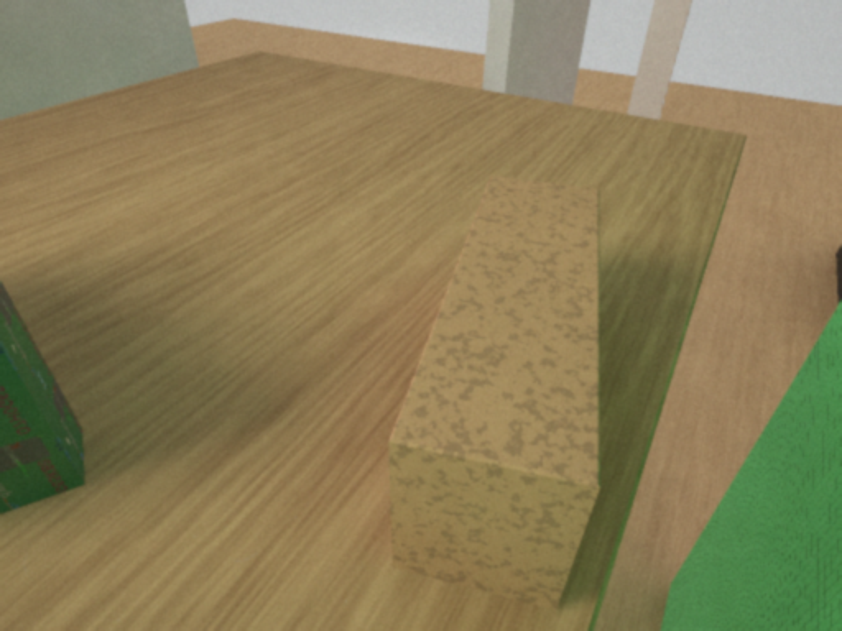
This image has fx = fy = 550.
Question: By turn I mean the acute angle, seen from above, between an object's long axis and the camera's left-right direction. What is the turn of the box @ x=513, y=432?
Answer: 76 degrees

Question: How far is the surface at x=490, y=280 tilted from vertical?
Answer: 90 degrees

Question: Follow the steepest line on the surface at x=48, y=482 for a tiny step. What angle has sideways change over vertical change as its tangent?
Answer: 0 degrees

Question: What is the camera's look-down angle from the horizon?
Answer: 38 degrees

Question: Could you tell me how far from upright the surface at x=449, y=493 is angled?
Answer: 0 degrees

